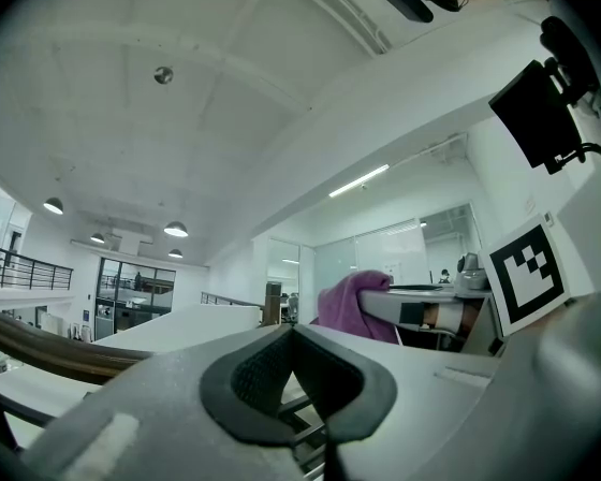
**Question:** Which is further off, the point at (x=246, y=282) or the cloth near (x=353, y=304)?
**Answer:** the point at (x=246, y=282)

